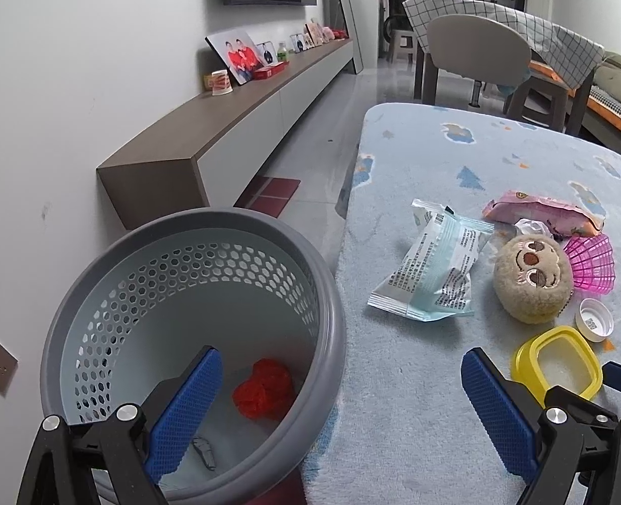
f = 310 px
[INFO] depth reading for the low wall cabinet at 222,129: 66 centimeters
[INFO] depth reading for the chair at 478,54: 73 centimeters
[INFO] depth reading for the surface at 298,93: 116 centimeters
[INFO] depth reading for the surface at 236,411: 38 centimeters
[INFO] depth reading for the grey perforated bin at 262,481: 12 centimeters
